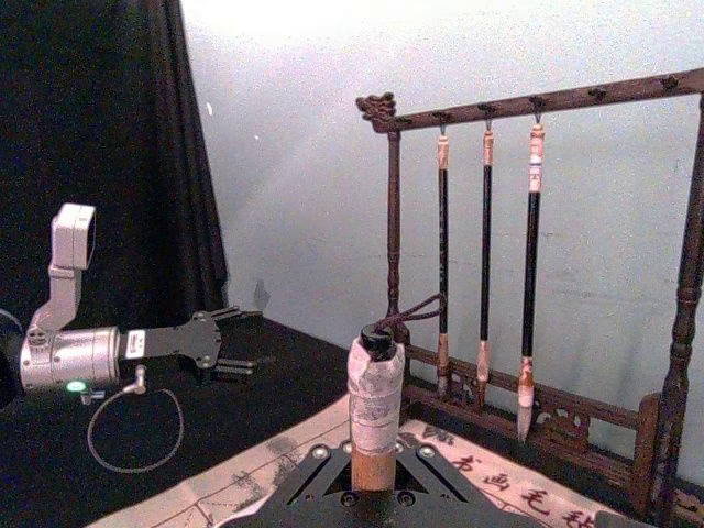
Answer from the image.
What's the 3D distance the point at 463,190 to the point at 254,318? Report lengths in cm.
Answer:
about 29.4 centimeters
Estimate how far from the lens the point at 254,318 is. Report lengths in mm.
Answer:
about 509 millimeters
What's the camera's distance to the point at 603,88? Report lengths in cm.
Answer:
about 29.4 centimeters
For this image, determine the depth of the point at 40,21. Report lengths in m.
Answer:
about 0.811 meters
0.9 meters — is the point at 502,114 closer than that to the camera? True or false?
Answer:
true
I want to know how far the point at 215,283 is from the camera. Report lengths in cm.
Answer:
about 103.5 centimeters
